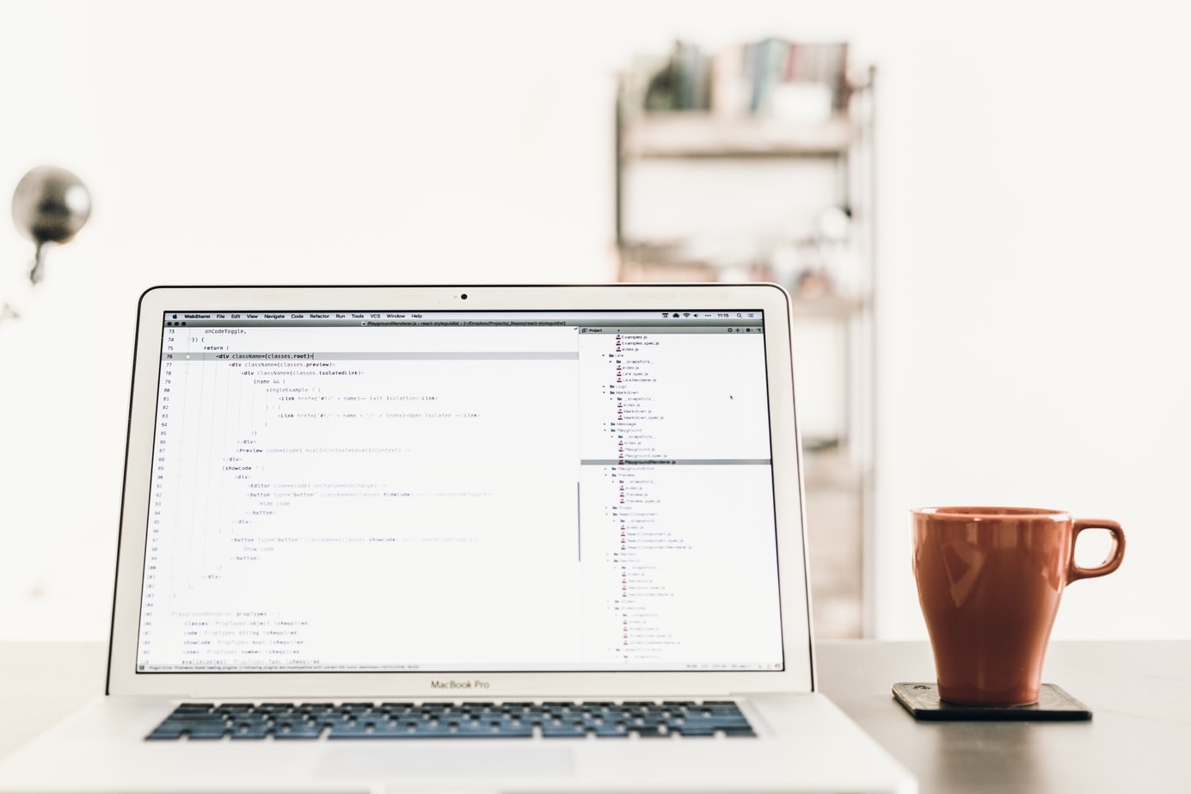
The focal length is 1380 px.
Width across the orange ceramic mug located at (996, 592), please. [cm] ~10.6 cm.
Tell which is farther away: the desk lamp located at (45, 224) or the black coaster located at (1038, 710). The desk lamp.
Find the distance between the laptop located at (456, 568) and the desk lamp located at (45, 224). [cm] ~84.7 cm.
Measure how far the orange ceramic mug located at (996, 592) and the black coaster located at (1038, 710) are from each other. [cm] ~7.3 cm.
